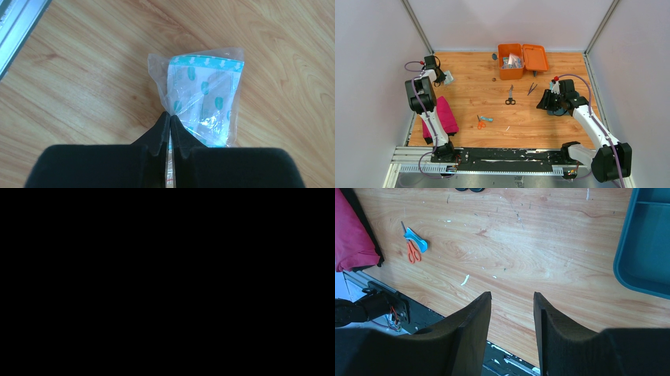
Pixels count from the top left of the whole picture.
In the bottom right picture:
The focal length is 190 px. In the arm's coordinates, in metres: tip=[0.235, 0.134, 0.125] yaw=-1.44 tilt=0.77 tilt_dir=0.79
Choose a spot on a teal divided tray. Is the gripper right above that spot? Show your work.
Teal divided tray: pixel (668, 232)
Going straight down, the gripper lands at: (559, 265)
Error right in the image ≈ 0.103 m
Error up in the image ≈ 0.046 m
Image right, in the arm's axes = (cos(yaw), sin(yaw)) = (cos(-1.44), sin(-1.44)) = (0.130, -0.991)
Image up, in the arm's axes = (-sin(yaw), cos(yaw)) = (0.991, 0.130)
Move = error right * image right + error up * image up = 0.103 * (0.130, -0.991) + 0.046 * (0.991, 0.130) = (0.059, -0.096) m
New position = tip + move = (0.235, 0.134) + (0.059, -0.096) = (0.294, 0.038) m
Length of the move = sqrt(0.059^2 + (-0.096)^2) = 0.113 m
Lined up (within 0.02 m)? 0.113 >= 0.02, so no
